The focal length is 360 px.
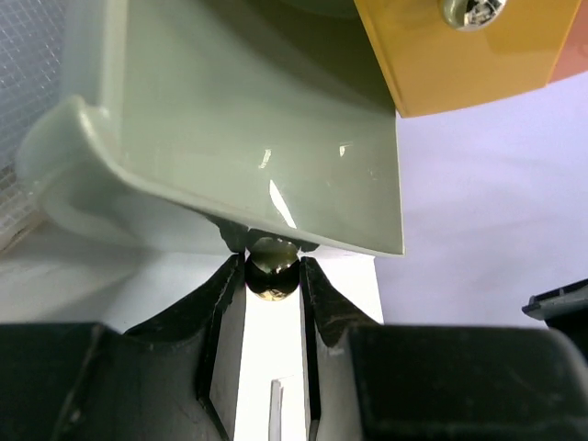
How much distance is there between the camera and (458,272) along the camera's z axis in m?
0.576

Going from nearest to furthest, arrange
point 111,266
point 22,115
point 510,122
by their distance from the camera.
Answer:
point 22,115 → point 111,266 → point 510,122

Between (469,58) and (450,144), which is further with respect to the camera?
(450,144)

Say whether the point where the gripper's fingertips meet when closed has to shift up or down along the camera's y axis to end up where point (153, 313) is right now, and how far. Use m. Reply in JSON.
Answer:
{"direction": "down", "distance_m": 0.023}

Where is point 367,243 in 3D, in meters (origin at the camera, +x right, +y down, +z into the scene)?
(0.049, 0.012, 0.221)

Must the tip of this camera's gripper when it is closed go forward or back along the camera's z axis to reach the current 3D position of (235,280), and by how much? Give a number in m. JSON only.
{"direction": "back", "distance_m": 0.035}

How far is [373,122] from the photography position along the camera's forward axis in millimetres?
235

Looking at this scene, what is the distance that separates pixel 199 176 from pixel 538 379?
0.510ft

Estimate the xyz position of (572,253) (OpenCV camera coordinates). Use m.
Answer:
(0.406, 0.041, 0.507)

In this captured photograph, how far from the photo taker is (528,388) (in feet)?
0.101

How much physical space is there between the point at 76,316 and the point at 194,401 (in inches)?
3.27

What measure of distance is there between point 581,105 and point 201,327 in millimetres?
565

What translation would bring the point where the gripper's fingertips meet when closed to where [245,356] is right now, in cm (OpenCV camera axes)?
(-2.0, 6.4, 7.0)

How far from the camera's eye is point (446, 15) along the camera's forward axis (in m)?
0.151

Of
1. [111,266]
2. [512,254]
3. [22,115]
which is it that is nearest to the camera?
[22,115]

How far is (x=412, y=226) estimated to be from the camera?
577mm

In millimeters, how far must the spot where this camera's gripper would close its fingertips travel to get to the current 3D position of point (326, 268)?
215

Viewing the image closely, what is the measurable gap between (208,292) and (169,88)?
100 mm

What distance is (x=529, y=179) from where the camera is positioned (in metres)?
0.496

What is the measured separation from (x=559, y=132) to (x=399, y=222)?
1.287ft

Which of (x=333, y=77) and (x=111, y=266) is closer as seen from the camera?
(x=111, y=266)

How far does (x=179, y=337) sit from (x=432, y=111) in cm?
21.4

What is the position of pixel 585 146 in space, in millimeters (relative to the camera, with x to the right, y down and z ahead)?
(386, -100, 461)

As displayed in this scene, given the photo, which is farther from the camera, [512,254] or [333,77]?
[512,254]

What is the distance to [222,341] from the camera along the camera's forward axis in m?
0.090

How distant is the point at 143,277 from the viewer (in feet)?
0.509

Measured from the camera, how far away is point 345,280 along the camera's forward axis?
41.4 centimetres
